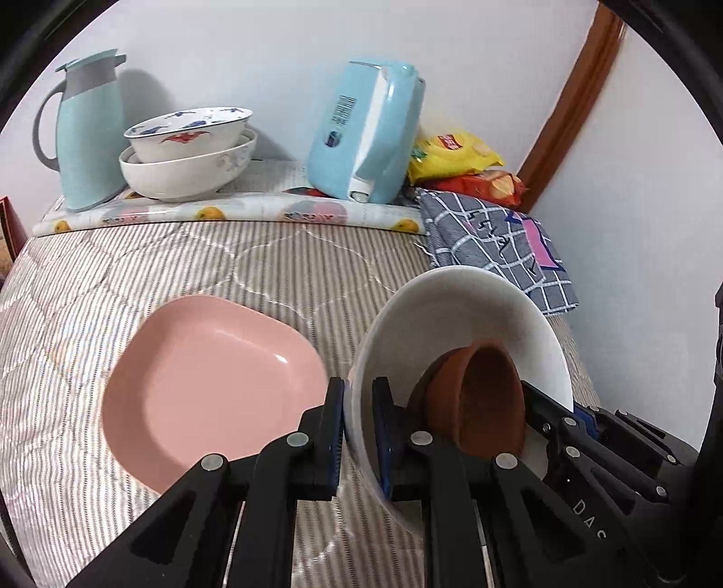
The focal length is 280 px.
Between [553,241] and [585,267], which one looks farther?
[553,241]

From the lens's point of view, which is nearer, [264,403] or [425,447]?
[425,447]

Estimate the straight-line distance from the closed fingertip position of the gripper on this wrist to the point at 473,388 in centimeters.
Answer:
5.7

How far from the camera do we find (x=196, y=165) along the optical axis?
22.8cm

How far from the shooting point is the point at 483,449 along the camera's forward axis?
0.11m

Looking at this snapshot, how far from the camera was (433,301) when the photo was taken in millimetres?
128

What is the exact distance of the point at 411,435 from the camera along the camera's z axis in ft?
0.26

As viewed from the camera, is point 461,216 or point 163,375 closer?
point 163,375

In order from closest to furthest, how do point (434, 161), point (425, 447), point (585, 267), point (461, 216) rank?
point (425, 447)
point (461, 216)
point (434, 161)
point (585, 267)

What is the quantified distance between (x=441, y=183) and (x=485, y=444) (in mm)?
416

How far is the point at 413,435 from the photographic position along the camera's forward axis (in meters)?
0.08

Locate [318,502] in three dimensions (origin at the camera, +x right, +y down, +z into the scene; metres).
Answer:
(-0.027, 0.131, 0.161)

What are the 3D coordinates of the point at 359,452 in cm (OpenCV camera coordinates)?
(0.1, 4.4, 8.1)

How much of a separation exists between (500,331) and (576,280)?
50.6 centimetres

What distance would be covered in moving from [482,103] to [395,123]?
334 millimetres

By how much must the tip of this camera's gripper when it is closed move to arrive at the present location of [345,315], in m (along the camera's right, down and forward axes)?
(-0.011, -0.034, 0.130)

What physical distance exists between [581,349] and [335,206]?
0.55m

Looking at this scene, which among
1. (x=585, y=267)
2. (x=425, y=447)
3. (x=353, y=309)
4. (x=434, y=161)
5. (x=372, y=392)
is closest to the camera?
(x=425, y=447)

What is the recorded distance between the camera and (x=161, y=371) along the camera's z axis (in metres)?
0.16

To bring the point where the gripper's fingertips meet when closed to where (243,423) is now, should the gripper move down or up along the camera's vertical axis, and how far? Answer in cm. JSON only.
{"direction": "down", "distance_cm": 4.1}

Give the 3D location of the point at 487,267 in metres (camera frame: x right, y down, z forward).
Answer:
(0.144, -0.051, 0.282)

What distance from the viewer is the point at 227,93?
0.970ft

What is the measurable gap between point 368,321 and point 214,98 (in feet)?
1.38

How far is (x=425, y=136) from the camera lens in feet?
1.40

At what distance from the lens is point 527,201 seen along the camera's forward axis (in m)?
0.55

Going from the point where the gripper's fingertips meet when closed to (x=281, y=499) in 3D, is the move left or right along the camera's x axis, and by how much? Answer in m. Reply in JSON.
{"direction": "left", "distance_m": 0.017}

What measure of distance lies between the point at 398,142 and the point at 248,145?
0.18 metres
